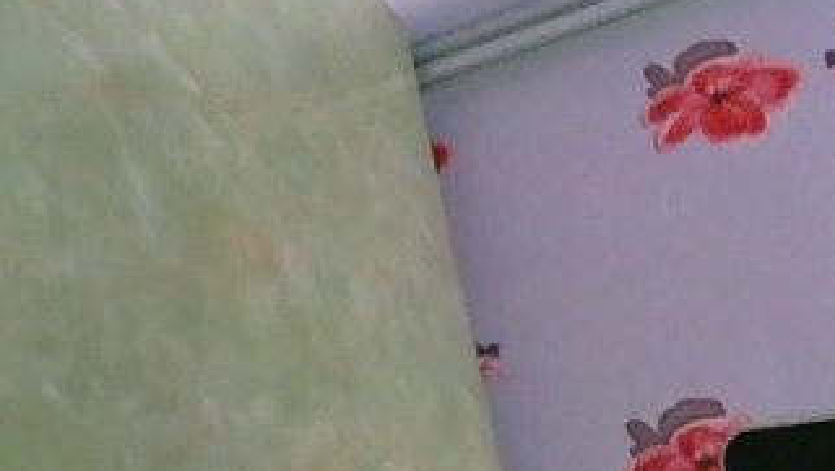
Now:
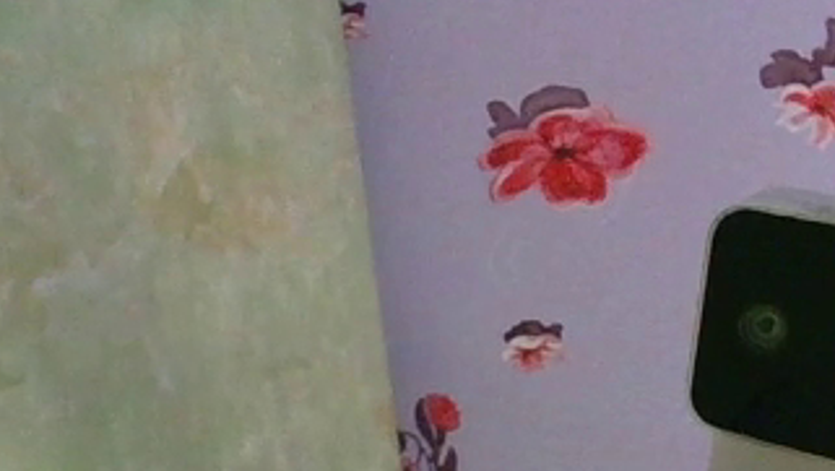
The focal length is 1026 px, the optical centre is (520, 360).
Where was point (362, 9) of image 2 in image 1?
[497, 349]
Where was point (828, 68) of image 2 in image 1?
out of view
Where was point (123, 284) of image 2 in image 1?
out of view
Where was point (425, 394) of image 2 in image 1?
out of view
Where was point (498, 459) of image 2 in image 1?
out of view
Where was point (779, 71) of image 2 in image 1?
out of view
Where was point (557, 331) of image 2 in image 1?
out of view
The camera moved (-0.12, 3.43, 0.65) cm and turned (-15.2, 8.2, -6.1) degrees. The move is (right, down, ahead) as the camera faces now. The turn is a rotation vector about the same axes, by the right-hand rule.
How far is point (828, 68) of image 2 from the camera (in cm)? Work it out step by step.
Same point in image 1: out of view, so can't triangulate
Depth by eye: about 70.7 cm
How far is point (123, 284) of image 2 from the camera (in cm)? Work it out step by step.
Same point in image 1: out of view, so can't triangulate
Depth by eye: about 35.0 cm
